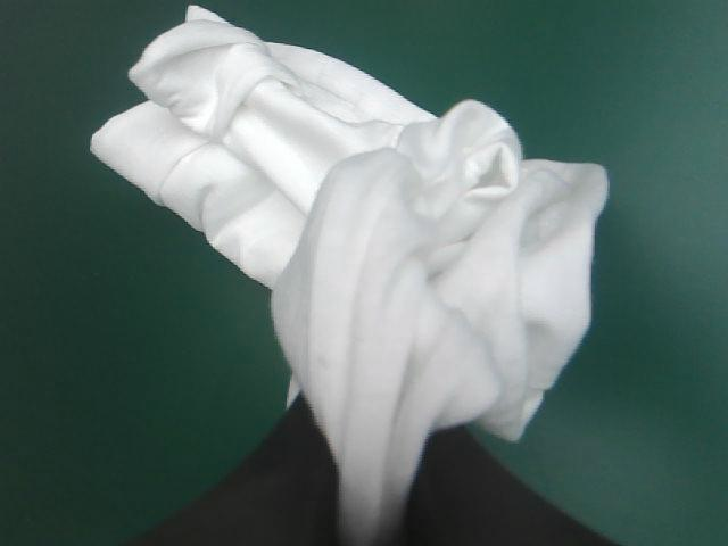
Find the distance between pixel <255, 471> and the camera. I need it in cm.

about 7.6 centimeters

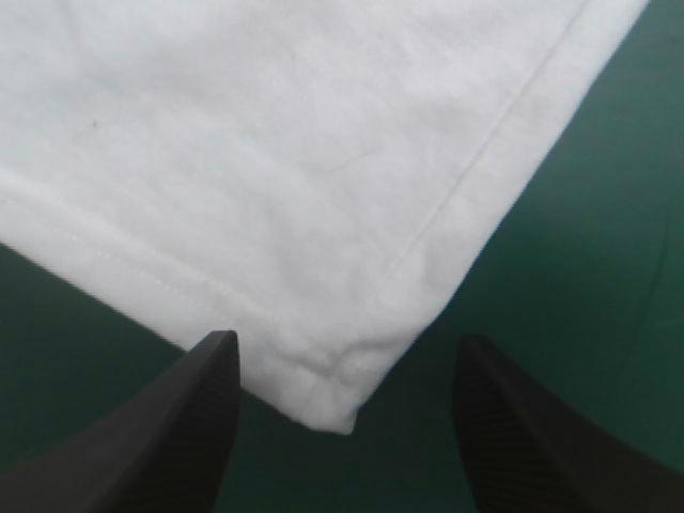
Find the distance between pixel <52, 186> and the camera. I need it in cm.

about 13.5 centimeters

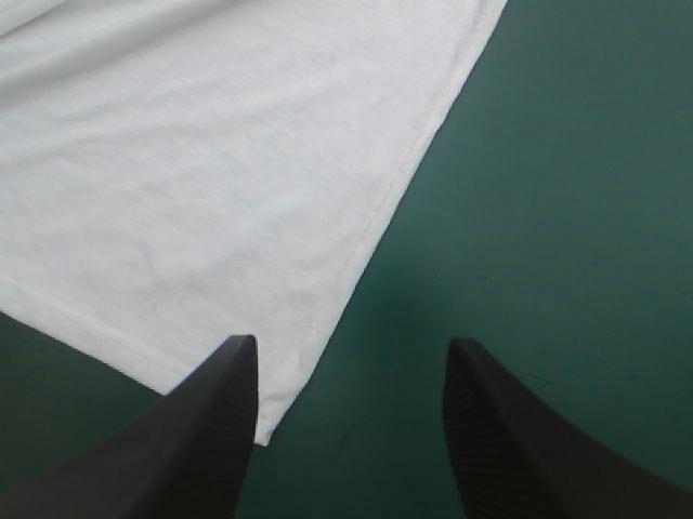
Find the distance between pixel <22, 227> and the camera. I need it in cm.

about 30.5 centimeters

